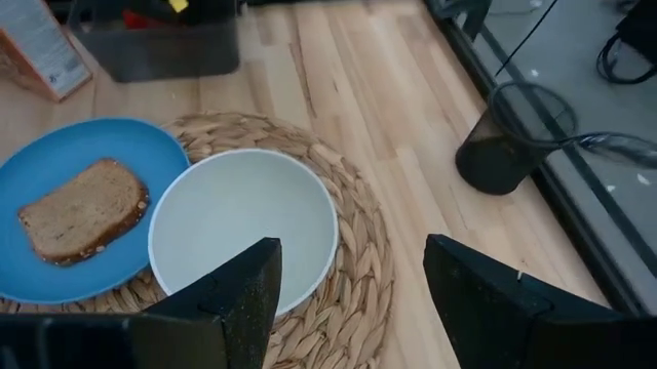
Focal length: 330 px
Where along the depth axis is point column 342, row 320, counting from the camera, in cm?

30.7 cm

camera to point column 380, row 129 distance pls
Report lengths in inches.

17.2 in

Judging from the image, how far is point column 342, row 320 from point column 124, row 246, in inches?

8.7 in

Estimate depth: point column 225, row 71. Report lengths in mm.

464 mm

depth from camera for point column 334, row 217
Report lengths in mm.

278 mm

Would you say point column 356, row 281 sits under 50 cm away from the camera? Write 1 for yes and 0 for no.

1

